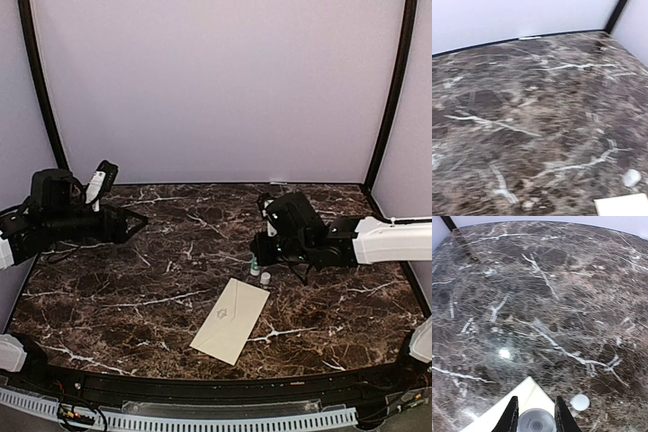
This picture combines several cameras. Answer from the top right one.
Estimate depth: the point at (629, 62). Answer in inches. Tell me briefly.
The point at (629, 62) sits 29.0 inches from the camera.
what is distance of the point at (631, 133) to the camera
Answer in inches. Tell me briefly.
The camera sees the point at (631, 133) at a depth of 20.0 inches.
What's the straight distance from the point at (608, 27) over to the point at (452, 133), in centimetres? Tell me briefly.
The distance separating the point at (608, 27) and the point at (452, 133) is roughly 74.6 centimetres.
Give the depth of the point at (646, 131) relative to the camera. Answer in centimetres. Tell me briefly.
The point at (646, 131) appears at a camera distance of 52.9 centimetres.
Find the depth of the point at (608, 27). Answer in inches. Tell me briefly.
From the lens, the point at (608, 27) is about 35.5 inches away.
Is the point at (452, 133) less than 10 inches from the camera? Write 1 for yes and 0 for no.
0
